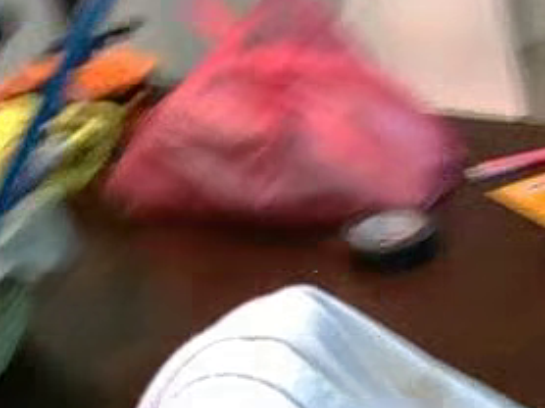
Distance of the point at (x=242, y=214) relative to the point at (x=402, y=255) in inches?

5.1

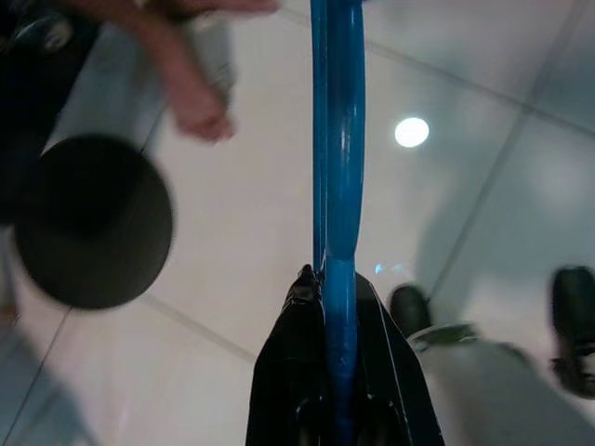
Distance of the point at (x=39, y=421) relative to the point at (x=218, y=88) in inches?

27.4

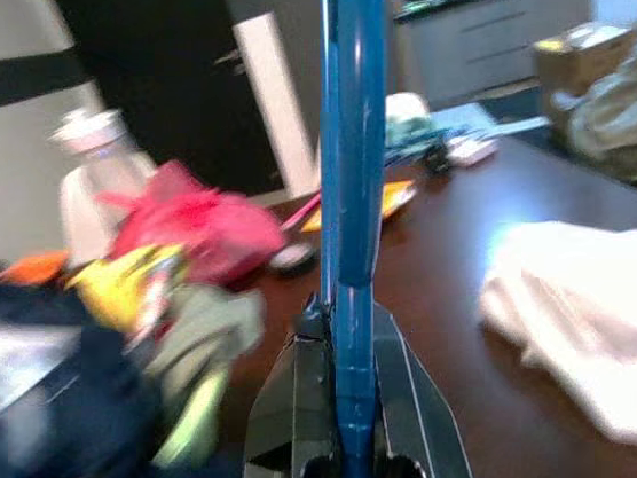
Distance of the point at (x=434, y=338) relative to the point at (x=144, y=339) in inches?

8.6

